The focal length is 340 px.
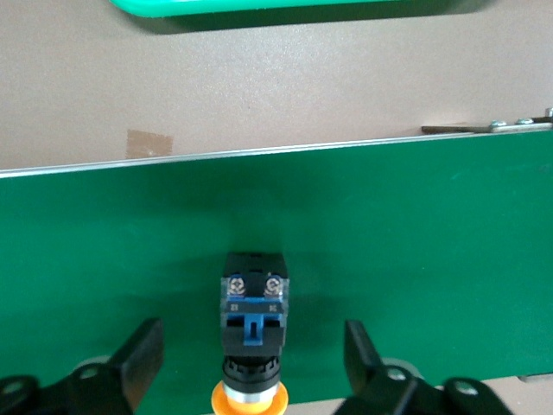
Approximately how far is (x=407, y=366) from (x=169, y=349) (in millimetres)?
135

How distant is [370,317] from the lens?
0.185m

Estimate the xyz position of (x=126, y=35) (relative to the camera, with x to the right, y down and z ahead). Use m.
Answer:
(-0.093, -0.106, 0.203)

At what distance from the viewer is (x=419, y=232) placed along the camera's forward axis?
0.174 m

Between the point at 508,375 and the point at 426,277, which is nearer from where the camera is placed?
the point at 426,277

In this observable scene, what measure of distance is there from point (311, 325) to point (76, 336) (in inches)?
4.94

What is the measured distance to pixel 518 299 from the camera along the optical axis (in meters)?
0.190

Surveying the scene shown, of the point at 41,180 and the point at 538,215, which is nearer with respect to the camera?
the point at 41,180

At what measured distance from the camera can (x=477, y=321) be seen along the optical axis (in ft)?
0.628

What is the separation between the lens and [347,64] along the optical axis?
0.709 feet

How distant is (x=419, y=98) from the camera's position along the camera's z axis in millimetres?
225

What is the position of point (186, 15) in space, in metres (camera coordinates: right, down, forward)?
(-0.056, -0.118, 0.202)

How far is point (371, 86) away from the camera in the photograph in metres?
0.221

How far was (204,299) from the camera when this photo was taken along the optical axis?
0.175 m

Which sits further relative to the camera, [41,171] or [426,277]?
[426,277]

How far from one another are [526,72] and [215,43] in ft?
0.685

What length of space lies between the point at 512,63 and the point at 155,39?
0.768 feet

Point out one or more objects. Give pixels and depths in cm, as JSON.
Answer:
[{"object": "yellow-capped black-and-blue push-button switch", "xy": [253, 324], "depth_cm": 13.9}]
